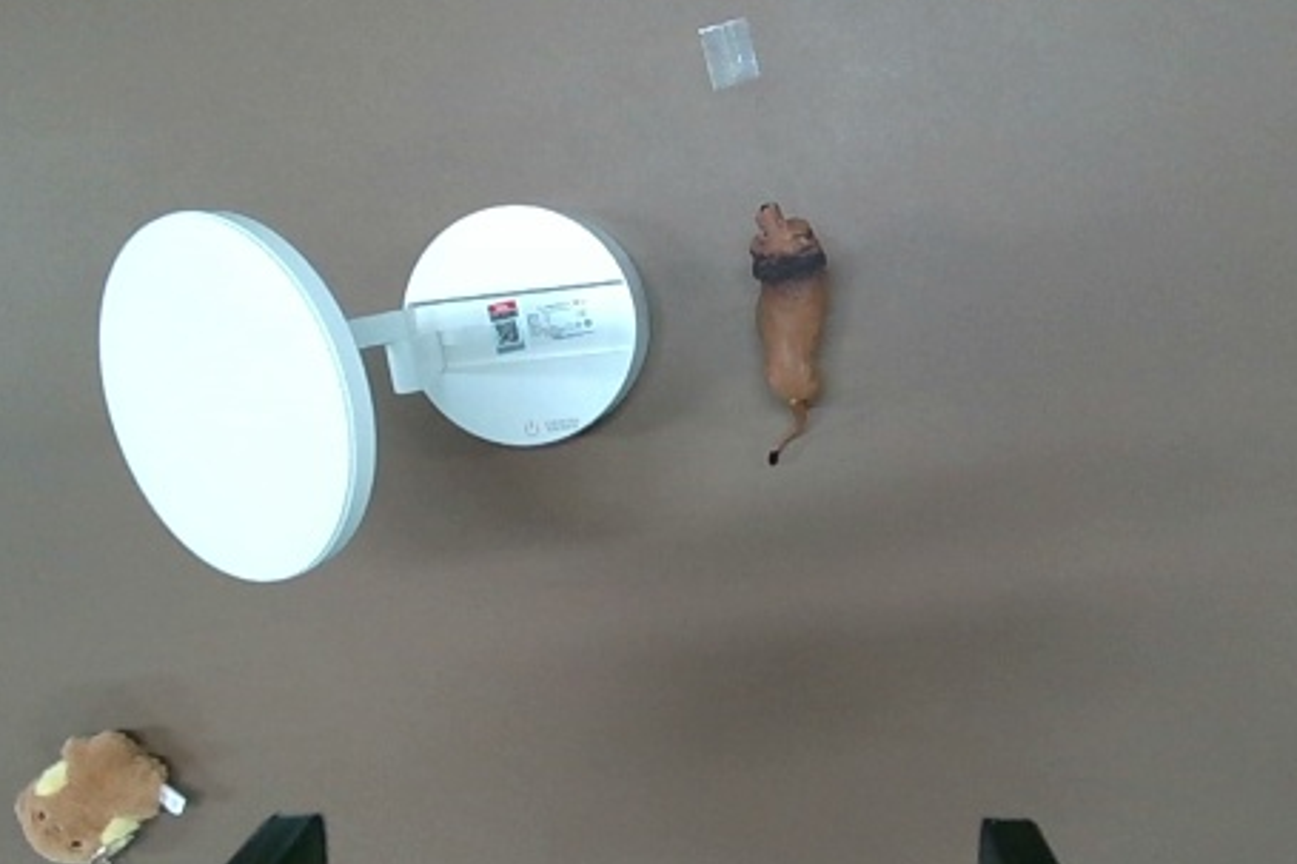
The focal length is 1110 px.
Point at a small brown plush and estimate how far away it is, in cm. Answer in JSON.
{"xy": [86, 805], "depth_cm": 60.8}
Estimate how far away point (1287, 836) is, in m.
0.57
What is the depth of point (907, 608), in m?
0.57
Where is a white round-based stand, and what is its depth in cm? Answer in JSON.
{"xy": [226, 343], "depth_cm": 33.6}
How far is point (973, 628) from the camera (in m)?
0.57
